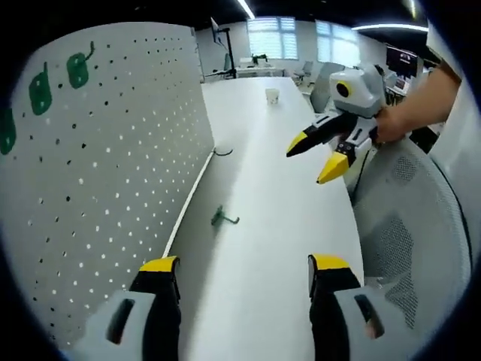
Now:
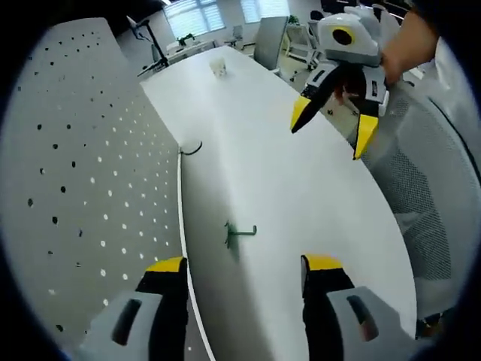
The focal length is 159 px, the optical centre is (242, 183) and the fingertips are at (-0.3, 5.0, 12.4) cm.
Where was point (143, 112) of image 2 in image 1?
[193, 113]
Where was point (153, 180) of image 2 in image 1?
[179, 166]
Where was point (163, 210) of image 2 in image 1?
[176, 189]
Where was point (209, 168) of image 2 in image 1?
[228, 170]
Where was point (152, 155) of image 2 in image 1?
[187, 148]
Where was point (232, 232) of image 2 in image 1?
[221, 215]
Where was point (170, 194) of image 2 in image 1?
[188, 181]
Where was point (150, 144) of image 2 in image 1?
[189, 140]
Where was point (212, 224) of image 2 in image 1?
[209, 205]
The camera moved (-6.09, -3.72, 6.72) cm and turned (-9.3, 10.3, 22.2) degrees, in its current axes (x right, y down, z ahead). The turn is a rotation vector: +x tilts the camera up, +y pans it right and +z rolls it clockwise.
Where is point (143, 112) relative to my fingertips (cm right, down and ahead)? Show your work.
Same point in image 1: (193, 113)
Lens distortion: too large to triangulate
Depth by eye ≈ 21.3 cm
Right of the camera ≈ -17.0 cm
Down from the camera ≈ -12.1 cm
Offset = (right, down, depth) - fingertips = (-17.0, -12.1, 21.3) - (-0.3, 5.0, 12.4) = (-16.7, -17.1, 8.9) cm
Would closing now pinch that exact spot? no
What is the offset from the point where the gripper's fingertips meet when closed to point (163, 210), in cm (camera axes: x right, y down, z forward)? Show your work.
Same point in image 1: (176, 189)
Lens distortion: too large to triangulate
Depth by eye ≈ 21.2 cm
Right of the camera ≈ -11.7 cm
Down from the camera ≈ 4.1 cm
Offset = (right, down, depth) - fingertips = (-11.7, 4.1, 21.2) - (-0.3, 5.0, 12.4) = (-11.4, -0.9, 8.8) cm
Would closing now pinch that exact spot? no
